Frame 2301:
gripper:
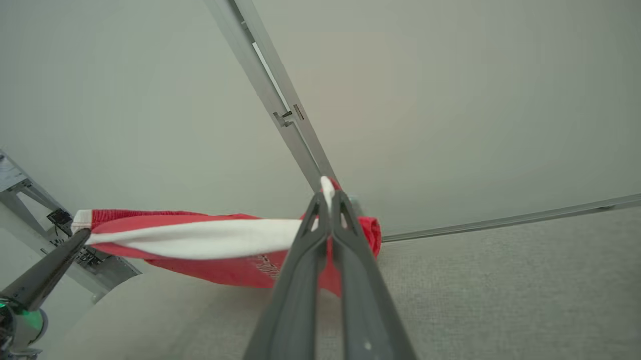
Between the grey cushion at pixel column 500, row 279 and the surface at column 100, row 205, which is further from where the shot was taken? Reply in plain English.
Out of the surface at column 100, row 205 and the grey cushion at pixel column 500, row 279, the one further from the camera is the surface at column 100, row 205.
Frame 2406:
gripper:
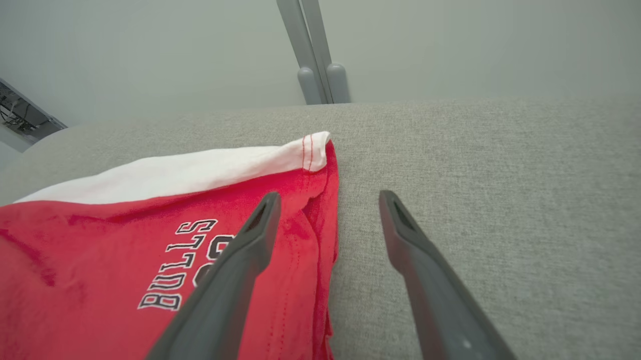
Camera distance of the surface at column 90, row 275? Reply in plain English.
The distance from the camera to the surface at column 90, row 275 is 16.1 cm.
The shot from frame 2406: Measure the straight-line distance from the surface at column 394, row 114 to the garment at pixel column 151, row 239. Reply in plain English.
The Euclidean distance from the surface at column 394, row 114 to the garment at pixel column 151, row 239 measures 21.5 cm.
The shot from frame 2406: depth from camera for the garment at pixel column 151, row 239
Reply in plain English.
The camera depth at the garment at pixel column 151, row 239 is 17.0 cm.
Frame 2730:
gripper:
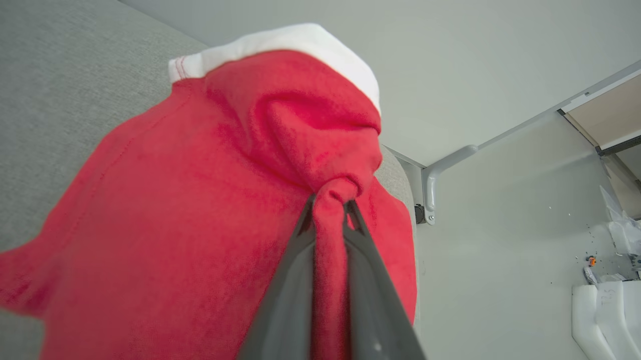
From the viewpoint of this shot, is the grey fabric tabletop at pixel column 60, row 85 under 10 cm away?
no
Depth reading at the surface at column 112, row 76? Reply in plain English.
The surface at column 112, row 76 has a depth from the camera of 17.4 cm.
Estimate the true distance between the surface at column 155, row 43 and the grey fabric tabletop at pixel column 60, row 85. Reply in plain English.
The direct distance between the surface at column 155, row 43 and the grey fabric tabletop at pixel column 60, row 85 works out to 8.3 cm.
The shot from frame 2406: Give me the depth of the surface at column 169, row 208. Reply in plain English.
From where the picture was taken, the surface at column 169, row 208 is about 18.3 cm away.
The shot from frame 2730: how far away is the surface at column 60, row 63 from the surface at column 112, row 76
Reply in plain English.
The surface at column 112, row 76 and the surface at column 60, row 63 sit about 3.1 cm from each other.
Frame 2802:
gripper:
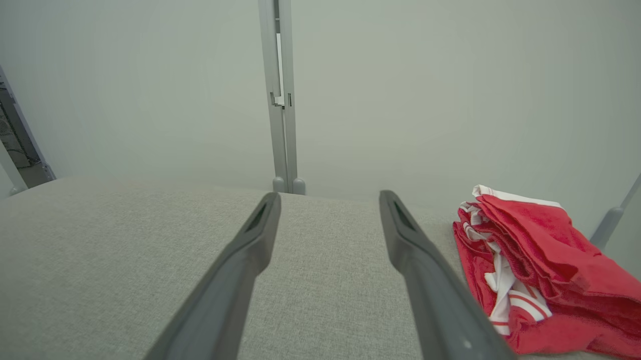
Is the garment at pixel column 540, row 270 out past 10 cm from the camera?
yes
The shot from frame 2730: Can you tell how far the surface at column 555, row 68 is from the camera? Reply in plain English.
In camera coordinates, the surface at column 555, row 68 has a depth of 49.8 cm.
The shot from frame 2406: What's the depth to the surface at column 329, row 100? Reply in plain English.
Along the camera's viewing axis, the surface at column 329, row 100 is 59.3 cm out.
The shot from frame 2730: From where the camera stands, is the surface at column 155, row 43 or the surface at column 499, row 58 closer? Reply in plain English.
In the depth comparison of the surface at column 155, row 43 and the surface at column 499, row 58, the closer one is the surface at column 155, row 43.
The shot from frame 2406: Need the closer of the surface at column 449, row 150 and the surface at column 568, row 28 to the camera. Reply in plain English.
Weighing the surface at column 449, row 150 against the surface at column 568, row 28 for camera distance, the nearer is the surface at column 449, row 150.
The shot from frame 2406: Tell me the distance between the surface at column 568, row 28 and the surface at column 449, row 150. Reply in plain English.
The surface at column 568, row 28 and the surface at column 449, row 150 are 42.9 cm apart.
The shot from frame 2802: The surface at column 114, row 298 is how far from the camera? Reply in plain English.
The camera sees the surface at column 114, row 298 at a depth of 24.7 cm.
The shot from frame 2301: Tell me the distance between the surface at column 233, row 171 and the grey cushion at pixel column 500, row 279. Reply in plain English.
The surface at column 233, row 171 and the grey cushion at pixel column 500, row 279 are 57.6 cm apart.
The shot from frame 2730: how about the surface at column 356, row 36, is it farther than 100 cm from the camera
no
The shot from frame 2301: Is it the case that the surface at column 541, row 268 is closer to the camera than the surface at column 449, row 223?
yes
